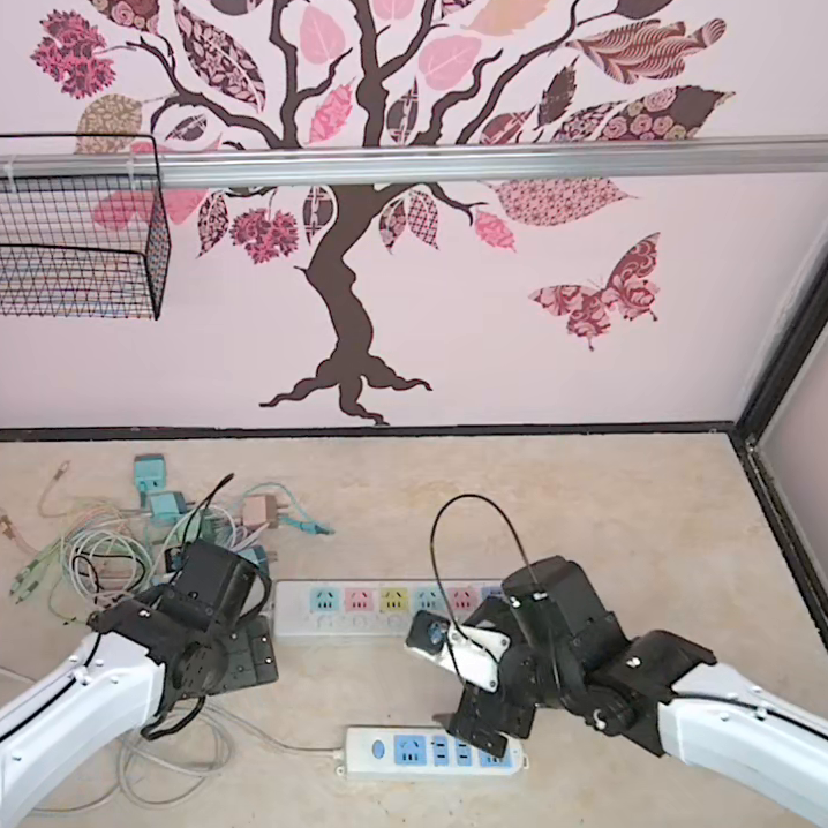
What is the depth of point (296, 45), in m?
0.868
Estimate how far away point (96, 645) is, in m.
0.580
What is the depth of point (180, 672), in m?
0.626
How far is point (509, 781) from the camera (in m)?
0.890
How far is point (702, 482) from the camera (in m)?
1.182
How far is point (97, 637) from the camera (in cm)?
60.3
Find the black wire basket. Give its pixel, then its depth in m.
(61, 226), 0.968 m
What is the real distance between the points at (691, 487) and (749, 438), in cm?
17.9
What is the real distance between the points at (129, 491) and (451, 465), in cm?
45.5
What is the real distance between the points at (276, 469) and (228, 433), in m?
0.121
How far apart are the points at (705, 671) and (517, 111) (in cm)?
65.6
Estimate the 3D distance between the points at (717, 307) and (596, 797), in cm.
69.5
